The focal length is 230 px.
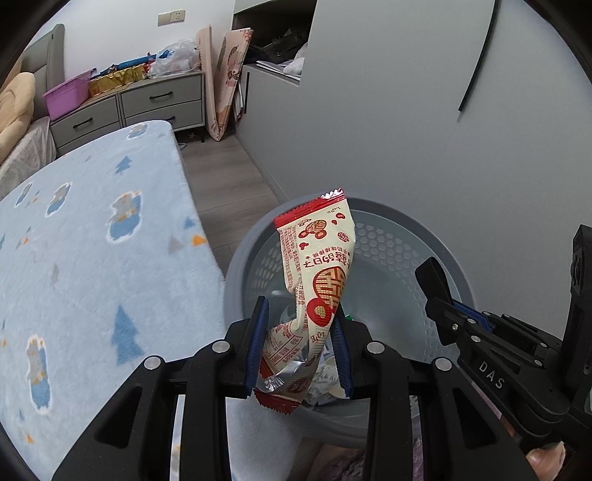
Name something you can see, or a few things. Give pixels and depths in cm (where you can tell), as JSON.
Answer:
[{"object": "light blue patterned blanket", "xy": [93, 241]}, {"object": "grey wardrobe wall", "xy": [407, 111], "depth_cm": 32.6}, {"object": "purple box", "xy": [69, 93]}, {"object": "grey perforated waste basket", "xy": [440, 252], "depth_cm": 24.2}]

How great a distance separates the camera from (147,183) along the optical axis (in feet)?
0.855

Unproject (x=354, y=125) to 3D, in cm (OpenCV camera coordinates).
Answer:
(13.2, -29.6, 45.9)

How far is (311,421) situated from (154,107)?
135.3cm

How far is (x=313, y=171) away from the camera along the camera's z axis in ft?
2.194

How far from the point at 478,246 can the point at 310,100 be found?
0.573 m

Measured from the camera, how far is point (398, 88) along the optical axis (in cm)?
31.7

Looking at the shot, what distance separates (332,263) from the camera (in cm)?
10.6

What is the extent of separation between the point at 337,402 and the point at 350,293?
0.619 feet

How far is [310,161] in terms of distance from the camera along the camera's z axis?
67.1cm

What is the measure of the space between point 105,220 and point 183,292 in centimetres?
16.5

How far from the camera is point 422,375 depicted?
6.6 centimetres

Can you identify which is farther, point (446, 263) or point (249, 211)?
point (249, 211)

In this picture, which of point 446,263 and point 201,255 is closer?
point 201,255

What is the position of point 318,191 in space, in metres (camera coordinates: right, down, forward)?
(0.065, -0.189, 0.680)

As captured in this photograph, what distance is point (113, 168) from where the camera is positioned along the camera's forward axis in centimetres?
27.5

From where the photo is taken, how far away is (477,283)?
0.304 meters

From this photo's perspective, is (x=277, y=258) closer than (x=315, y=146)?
Yes
